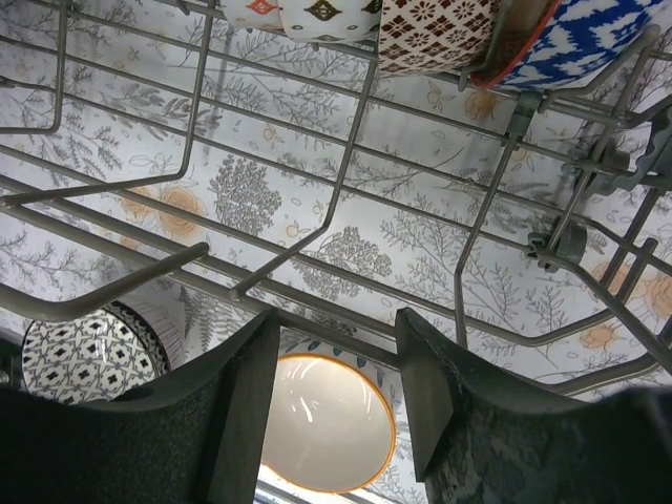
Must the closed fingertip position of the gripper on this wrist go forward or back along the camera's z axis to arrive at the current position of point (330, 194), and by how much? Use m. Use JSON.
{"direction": "forward", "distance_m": 0.146}

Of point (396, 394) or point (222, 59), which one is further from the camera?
point (396, 394)

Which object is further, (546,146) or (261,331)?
(546,146)

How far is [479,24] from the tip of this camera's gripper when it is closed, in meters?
0.118

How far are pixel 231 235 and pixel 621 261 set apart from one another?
254mm

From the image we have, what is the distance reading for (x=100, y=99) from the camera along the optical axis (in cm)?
32.2

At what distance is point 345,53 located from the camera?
26.4 centimetres

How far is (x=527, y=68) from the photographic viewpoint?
15.0 centimetres

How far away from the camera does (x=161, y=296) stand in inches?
13.93

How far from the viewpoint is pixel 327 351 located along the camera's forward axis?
280 millimetres

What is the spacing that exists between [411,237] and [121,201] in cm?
24.0

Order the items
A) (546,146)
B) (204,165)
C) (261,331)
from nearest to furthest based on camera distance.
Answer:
(261,331)
(546,146)
(204,165)

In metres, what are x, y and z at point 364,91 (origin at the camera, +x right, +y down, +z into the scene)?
(0.016, -0.109, 0.271)

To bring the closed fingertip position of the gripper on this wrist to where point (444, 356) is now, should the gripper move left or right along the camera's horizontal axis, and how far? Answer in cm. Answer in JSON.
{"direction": "right", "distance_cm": 2.4}

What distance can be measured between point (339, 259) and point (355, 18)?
17.3 centimetres

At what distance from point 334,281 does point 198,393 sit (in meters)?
0.243

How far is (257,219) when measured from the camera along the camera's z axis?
1.030 ft

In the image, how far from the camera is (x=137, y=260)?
0.487 feet

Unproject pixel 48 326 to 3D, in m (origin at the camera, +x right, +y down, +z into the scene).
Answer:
(-0.209, 0.050, 0.292)

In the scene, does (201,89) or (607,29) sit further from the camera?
(201,89)

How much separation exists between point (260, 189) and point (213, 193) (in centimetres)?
4.0

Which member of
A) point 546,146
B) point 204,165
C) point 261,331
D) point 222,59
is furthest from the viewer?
point 204,165

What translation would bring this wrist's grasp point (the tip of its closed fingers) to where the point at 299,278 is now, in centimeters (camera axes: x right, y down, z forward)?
(-3.0, -0.2, 16.8)

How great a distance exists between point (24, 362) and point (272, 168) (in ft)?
0.776

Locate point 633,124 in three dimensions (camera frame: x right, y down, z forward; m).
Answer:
(0.166, -0.075, 0.230)

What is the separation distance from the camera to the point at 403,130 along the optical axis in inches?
10.69

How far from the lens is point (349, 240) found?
0.300 metres
